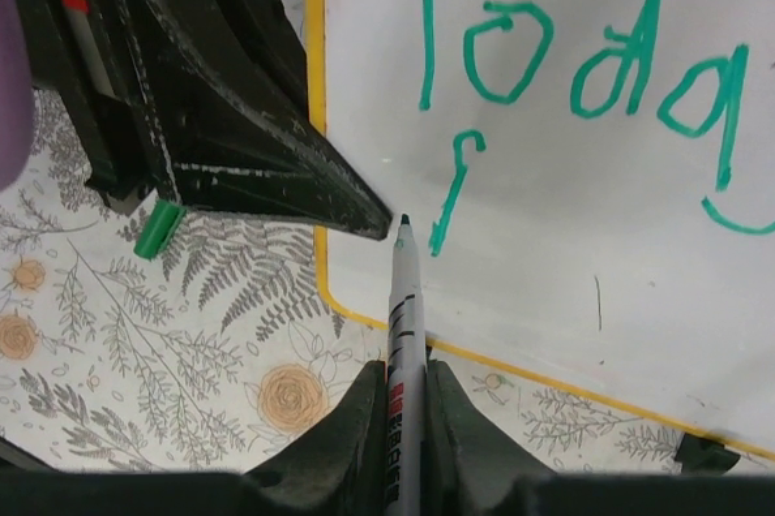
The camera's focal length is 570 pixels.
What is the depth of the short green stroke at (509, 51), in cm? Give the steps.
Physical size: about 2.1 cm
Edge pixels: (467, 29), (538, 66)
Size in pixels = sqrt((538 - 467)^2 + (66 - 29)^2) = 80 px
Depth = focal length * physical size / size in pixels = 570 * 2.1 / 80 = 15.0 cm
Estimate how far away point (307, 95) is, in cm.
18.8
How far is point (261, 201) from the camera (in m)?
0.218
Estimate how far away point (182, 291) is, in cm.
32.0
